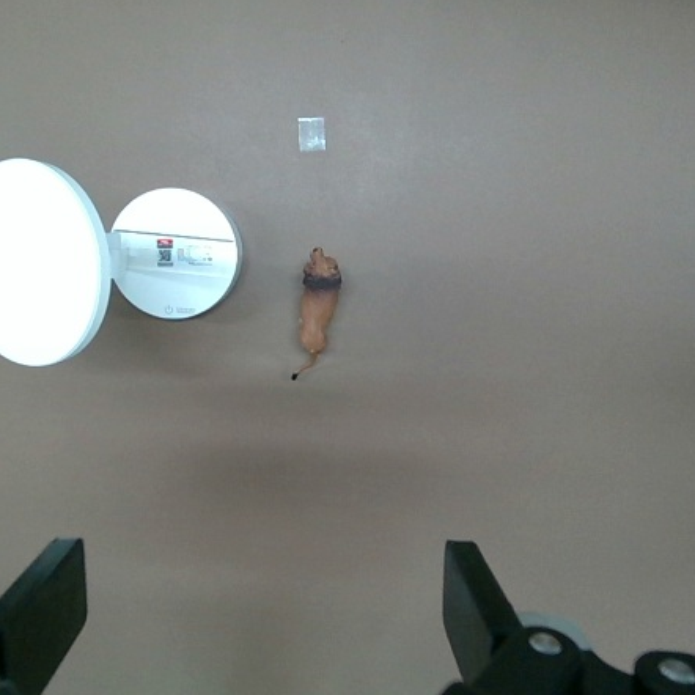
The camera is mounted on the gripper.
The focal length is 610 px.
Q: Tool frame: the white round-based stand at (36, 258)'s up/down offset from the tool axis? Round it. Tell me briefly.
A: 3 inches up relative to the gripper axis.
Q: After going 10 inches forward, am I still short of the white round-based stand at (36, 258)? True or false?
A: False.
Q: Give the horizontal offset in the image from the fingertips to the white round-based stand at (36, 258). Round it. Tell me briefly.
A: It comes to 6 inches to the left.
